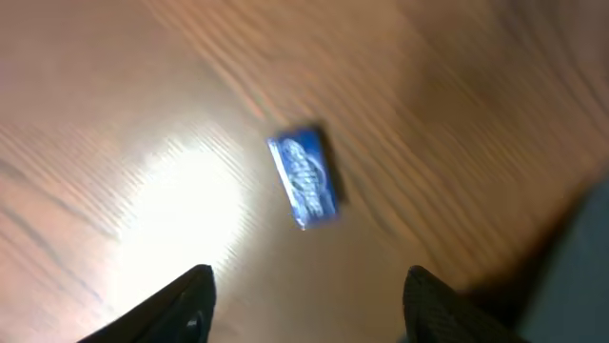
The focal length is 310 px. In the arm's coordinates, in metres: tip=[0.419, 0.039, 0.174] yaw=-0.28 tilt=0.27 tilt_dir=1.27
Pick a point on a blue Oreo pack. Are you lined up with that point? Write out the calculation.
Blue Oreo pack: pixel (297, 151)
Where the gripper would land: (304, 175)
Gap right in the image ≈ -0.006 m
Gap up in the image ≈ 0.019 m
Image right, in the arm's axes = (cos(yaw), sin(yaw)) = (cos(-0.28), sin(-0.28)) = (0.961, -0.276)
Image up, in the arm's axes = (-sin(yaw), cos(yaw)) = (0.276, 0.961)
Move = gap right × image right + gap up × image up = -0.006 × (0.961, -0.276) + 0.019 × (0.276, 0.961) = (-0.001, 0.020) m
Goal = tip + move = (0.419, 0.039) + (-0.001, 0.020) = (0.418, 0.059) m
Distance to move = √((-0.001)² + 0.020²) = 0.02002 m
Lined up (within 0.02 m)? 0.02002 ≥ 0.02, so no
